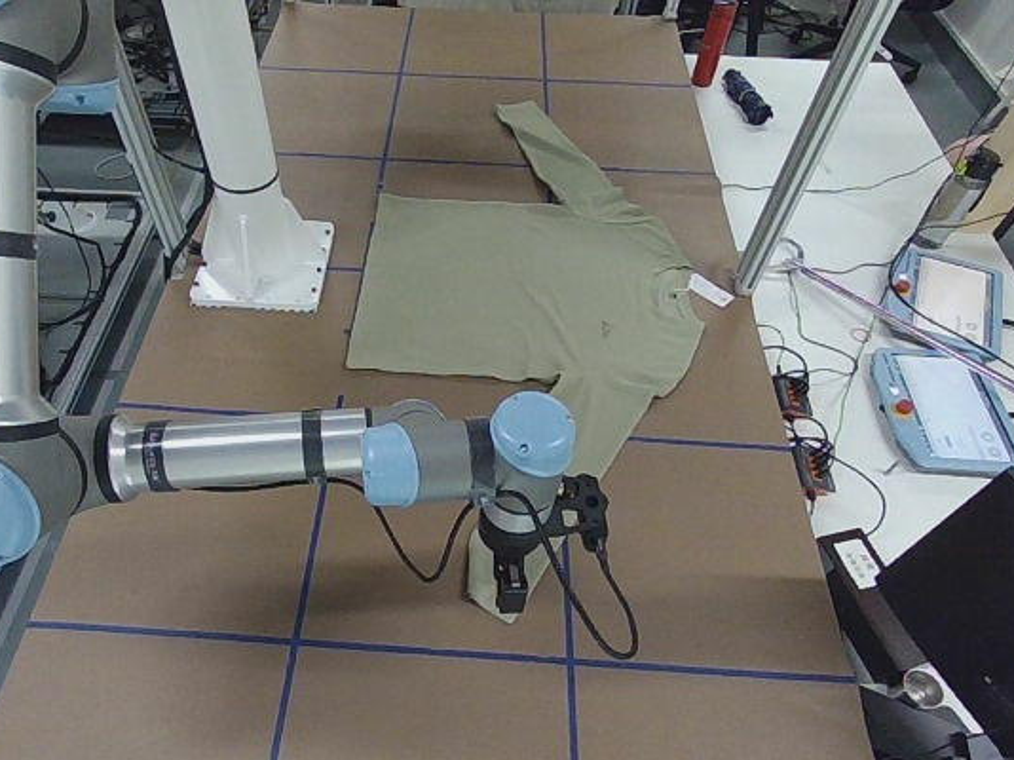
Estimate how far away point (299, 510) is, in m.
1.15
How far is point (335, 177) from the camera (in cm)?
166.1
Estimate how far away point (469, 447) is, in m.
0.63
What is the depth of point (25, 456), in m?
0.59
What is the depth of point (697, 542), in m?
1.12
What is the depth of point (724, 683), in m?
0.99
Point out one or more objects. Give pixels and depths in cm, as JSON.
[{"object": "grey water bottle", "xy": [961, 192], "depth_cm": 156.9}, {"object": "metal reacher stick", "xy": [906, 323], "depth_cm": 150.3}, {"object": "folded dark blue umbrella", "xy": [739, 90], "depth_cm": 204.0}, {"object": "aluminium frame post", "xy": [864, 31], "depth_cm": 102.0}, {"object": "red cylindrical bottle", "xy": [718, 29], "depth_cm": 197.8}, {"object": "black monitor", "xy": [967, 591], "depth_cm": 86.4}]
